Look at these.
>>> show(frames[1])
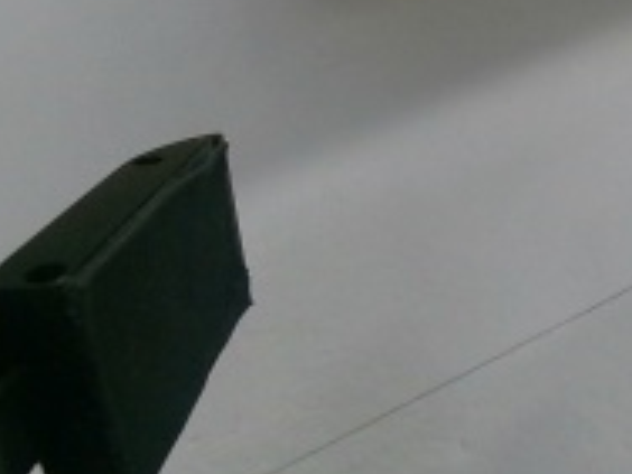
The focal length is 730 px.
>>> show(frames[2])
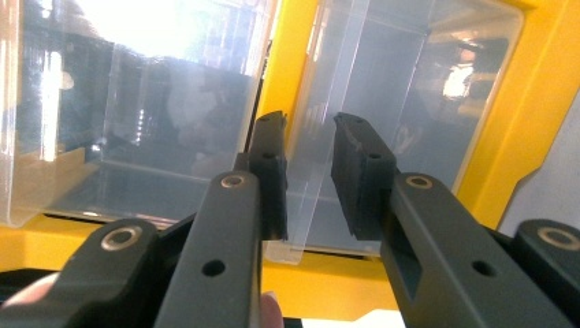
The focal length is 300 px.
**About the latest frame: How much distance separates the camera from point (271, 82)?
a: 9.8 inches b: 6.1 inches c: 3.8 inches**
c: 3.8 inches

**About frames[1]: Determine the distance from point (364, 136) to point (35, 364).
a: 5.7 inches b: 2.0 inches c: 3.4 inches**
a: 5.7 inches

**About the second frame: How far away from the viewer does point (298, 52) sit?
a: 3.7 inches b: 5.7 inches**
a: 3.7 inches

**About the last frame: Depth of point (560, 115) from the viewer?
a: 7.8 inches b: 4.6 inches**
b: 4.6 inches

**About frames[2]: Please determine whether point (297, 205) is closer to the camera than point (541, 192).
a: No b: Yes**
b: Yes

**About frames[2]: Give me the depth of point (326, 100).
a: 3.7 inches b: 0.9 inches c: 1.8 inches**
a: 3.7 inches

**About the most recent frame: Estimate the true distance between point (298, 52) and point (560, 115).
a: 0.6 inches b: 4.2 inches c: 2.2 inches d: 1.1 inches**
b: 4.2 inches

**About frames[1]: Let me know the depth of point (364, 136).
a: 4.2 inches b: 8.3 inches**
b: 8.3 inches

